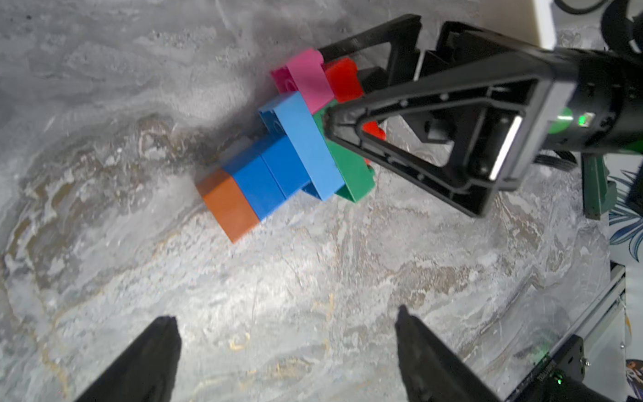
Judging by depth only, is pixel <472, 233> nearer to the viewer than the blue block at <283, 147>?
No.
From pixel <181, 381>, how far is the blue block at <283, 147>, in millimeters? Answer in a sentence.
Measured point to point, pixel <181, 381> and the blue block at <283, 147> are 151 mm apart.
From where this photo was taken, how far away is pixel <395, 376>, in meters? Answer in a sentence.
Measured from the camera, pixel <395, 376> is 0.316 m away.
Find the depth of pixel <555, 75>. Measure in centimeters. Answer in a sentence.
The range from the camera to pixel <555, 75> is 11.9 cm.
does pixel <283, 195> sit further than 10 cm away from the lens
Yes.
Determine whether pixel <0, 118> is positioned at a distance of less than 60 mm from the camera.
No.
